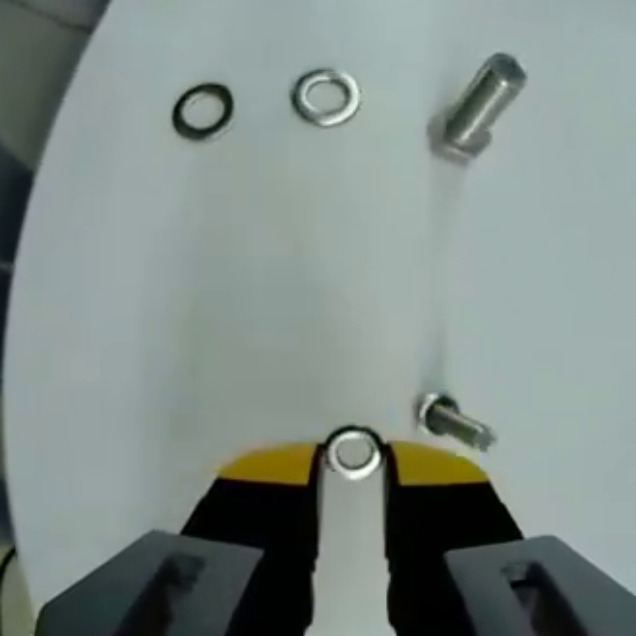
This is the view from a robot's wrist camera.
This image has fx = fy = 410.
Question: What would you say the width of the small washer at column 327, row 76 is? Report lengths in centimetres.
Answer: Probably around 4 cm.

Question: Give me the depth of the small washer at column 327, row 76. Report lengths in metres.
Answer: Close to 0.21 m.

